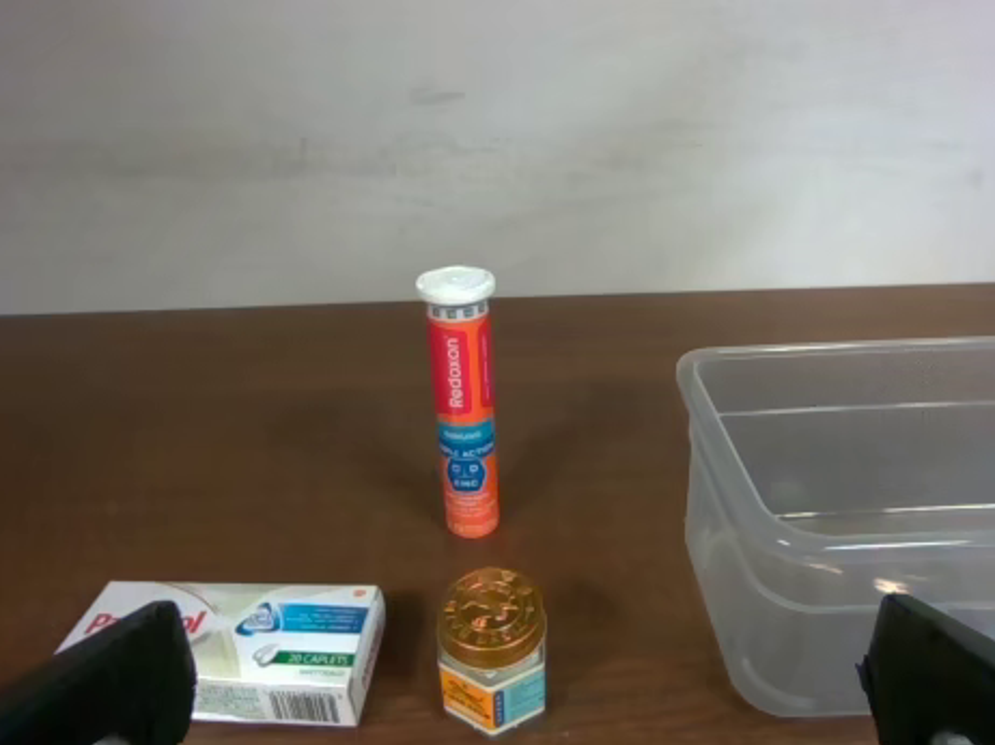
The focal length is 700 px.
I'm about to grab the gold embossed lid. How wide is it, in cm?
3.8cm or so.
Distance from camera: which is greater, the container located at <981, 474> or the gold embossed lid?
The container.
